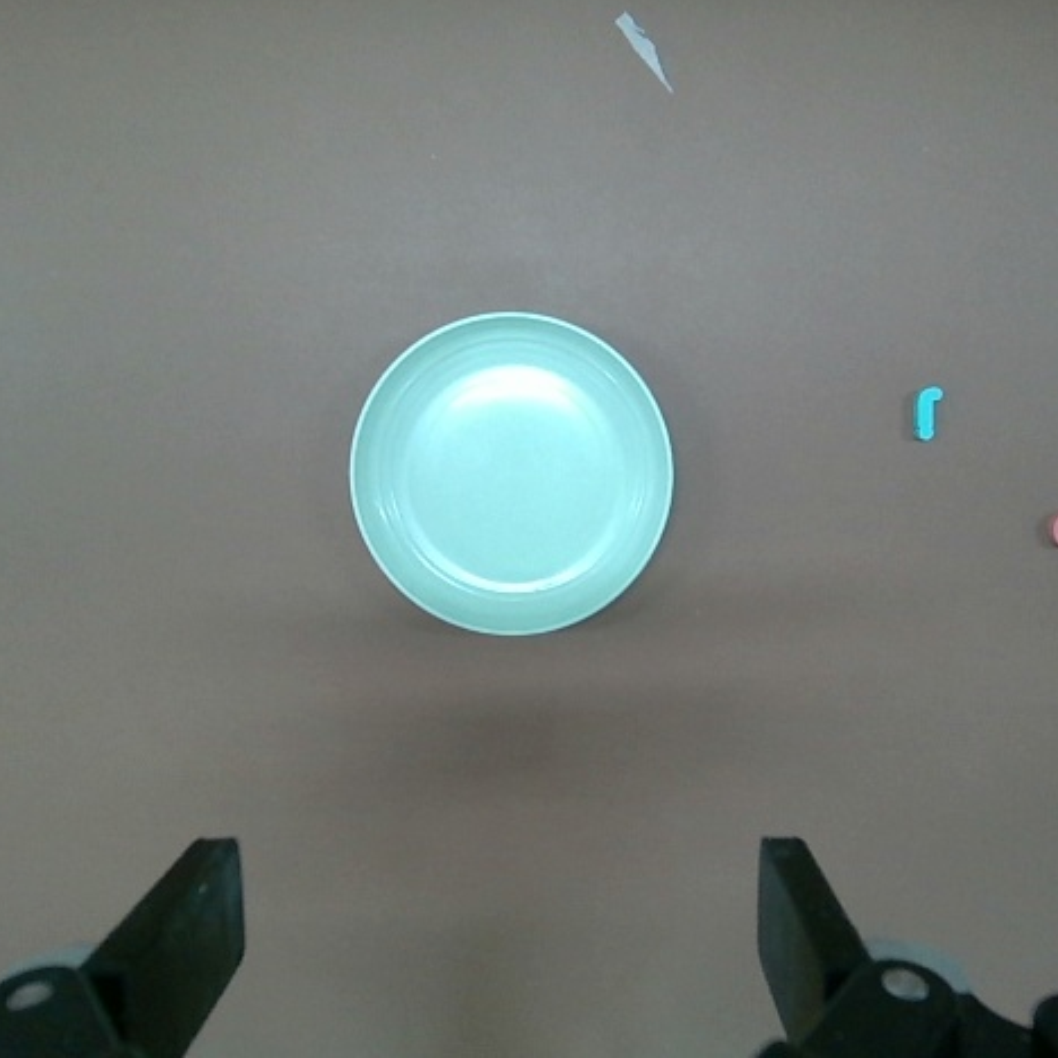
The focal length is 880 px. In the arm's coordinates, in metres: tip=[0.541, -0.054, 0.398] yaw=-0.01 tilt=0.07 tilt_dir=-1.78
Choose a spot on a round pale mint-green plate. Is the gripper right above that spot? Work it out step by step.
Round pale mint-green plate: at (509, 448)
Where the gripper would land: (551, 523)
Offset right in the picture ~ -0.025 m
Offset up in the picture ~ 0.048 m
Picture right, in the arm's axes = (cos(yaw), sin(yaw)) = (cos(-0.01), sin(-0.01)) = (1.000, -0.010)
Picture up, in the arm's axes = (-sin(yaw), cos(yaw)) = (0.010, 1.000)
Move = offset right * picture right + offset up * picture up = -0.025 * (1.000, -0.010) + 0.048 * (0.010, 1.000) = (-0.025, 0.048) m
Goal = tip + move = (0.541, -0.054) + (-0.025, 0.048) = (0.516, -0.006) m
Length of the move = sqrt((-0.025)**2 + 0.048**2) = 0.054 m
Lined up (within 0.02 m)? 0.054 >= 0.02, so no
